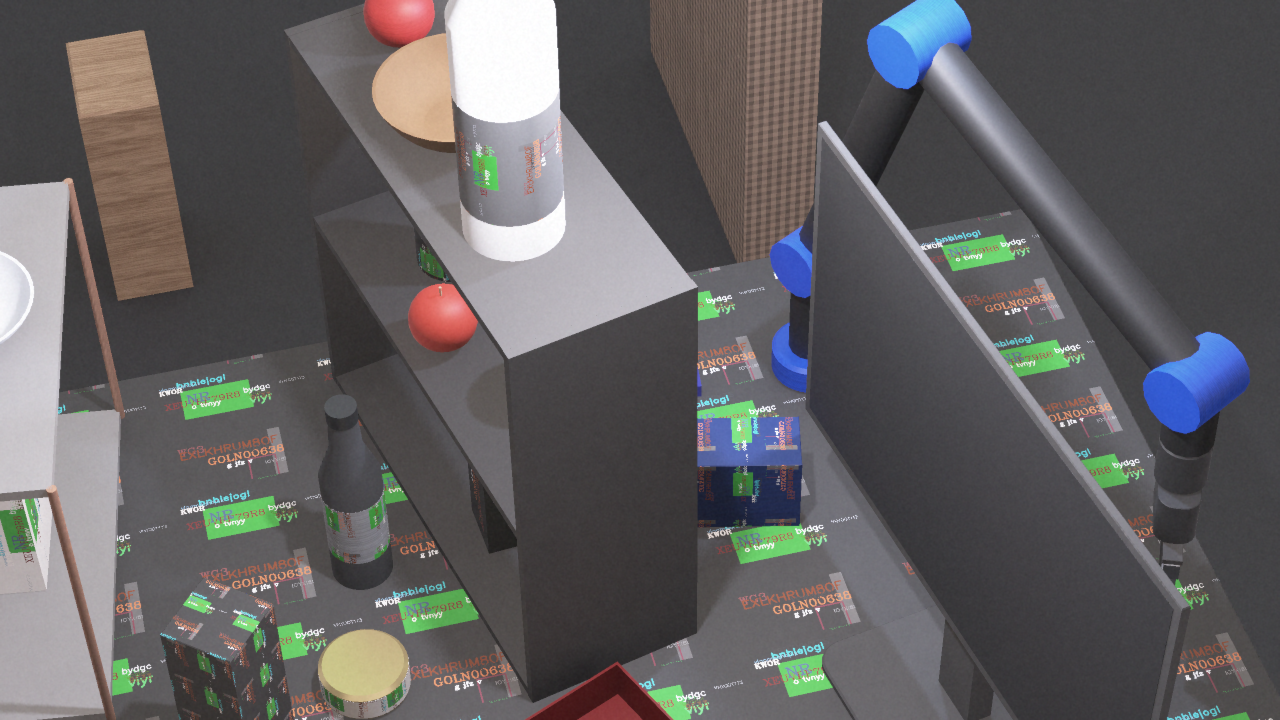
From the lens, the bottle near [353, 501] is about 2.54 m away.
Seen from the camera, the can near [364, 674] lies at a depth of 2.52 m.
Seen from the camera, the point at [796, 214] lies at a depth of 3.98 m.
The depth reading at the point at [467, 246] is 2.29 m.
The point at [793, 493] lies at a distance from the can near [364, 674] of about 0.46 m.
